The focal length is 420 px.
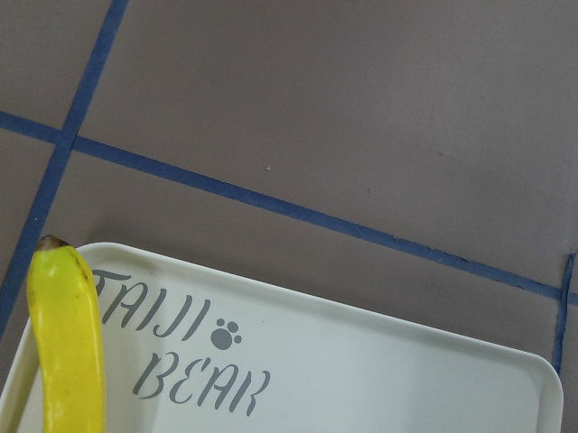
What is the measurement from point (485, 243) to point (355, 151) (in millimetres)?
131

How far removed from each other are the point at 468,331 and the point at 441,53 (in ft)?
0.743

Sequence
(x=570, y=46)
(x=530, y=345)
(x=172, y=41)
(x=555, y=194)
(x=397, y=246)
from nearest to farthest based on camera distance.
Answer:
(x=172, y=41) → (x=397, y=246) → (x=530, y=345) → (x=555, y=194) → (x=570, y=46)

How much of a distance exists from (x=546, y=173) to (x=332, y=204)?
203 mm

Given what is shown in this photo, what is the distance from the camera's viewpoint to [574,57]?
1.287ft

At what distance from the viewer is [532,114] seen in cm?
36.9

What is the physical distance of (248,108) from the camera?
0.975ft

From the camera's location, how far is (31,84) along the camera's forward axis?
0.260m

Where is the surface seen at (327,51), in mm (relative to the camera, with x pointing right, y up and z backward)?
(29, 128, -320)

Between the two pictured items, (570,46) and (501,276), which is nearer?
(501,276)

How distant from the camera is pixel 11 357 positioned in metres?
0.239

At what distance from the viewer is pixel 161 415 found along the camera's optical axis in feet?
0.837

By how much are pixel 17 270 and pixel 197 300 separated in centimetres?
10.6

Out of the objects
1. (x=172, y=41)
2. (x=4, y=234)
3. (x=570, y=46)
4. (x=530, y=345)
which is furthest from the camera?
(x=570, y=46)

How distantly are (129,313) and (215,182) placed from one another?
9.9 cm

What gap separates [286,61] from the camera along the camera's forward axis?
31.0 centimetres

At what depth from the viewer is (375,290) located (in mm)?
307

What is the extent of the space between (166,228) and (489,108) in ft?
0.925

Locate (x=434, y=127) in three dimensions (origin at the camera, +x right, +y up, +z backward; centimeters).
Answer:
(11.7, 7.4, -33.9)

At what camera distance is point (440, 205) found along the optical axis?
331 millimetres

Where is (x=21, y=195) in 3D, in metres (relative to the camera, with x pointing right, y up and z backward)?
(-0.161, 0.014, -0.251)

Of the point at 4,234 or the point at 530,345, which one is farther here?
the point at 530,345

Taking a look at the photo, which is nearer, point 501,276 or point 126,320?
point 126,320
